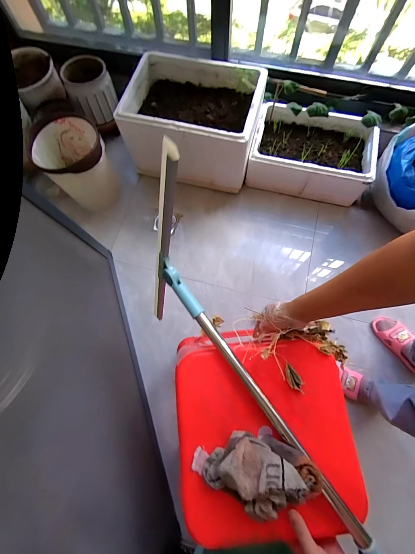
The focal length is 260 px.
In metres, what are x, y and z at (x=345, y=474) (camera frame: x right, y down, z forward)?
(0.219, 0.314, 0.406)

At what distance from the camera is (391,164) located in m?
0.90

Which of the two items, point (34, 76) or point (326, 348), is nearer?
point (326, 348)

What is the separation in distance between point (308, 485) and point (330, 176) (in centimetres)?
94.8

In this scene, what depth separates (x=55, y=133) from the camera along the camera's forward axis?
36.81 inches

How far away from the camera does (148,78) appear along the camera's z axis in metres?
0.99

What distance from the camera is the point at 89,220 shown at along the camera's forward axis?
109.3cm

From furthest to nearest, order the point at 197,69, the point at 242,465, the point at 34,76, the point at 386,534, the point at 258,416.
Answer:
the point at 34,76 > the point at 197,69 > the point at 386,534 > the point at 258,416 > the point at 242,465

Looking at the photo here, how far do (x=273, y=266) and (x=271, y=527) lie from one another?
820 millimetres

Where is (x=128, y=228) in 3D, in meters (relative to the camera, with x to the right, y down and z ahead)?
(-0.353, -0.217, 1.136)

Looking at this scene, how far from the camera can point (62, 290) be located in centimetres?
85.2

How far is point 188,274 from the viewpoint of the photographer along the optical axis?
3.359ft

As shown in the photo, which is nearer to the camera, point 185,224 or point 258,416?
point 258,416

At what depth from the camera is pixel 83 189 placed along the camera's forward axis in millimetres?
1024

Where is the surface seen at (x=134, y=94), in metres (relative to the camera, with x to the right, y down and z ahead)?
(-0.264, -0.656, 0.922)

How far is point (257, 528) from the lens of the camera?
0.40m

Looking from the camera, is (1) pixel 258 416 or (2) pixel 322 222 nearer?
(1) pixel 258 416

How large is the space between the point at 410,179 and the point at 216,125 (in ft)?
2.25

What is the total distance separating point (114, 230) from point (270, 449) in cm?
98.7

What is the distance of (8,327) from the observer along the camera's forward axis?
71.2 centimetres

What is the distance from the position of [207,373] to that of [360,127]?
45.37 inches

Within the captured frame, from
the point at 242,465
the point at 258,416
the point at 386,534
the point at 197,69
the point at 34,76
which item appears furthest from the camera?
the point at 34,76

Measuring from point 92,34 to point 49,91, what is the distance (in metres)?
0.30
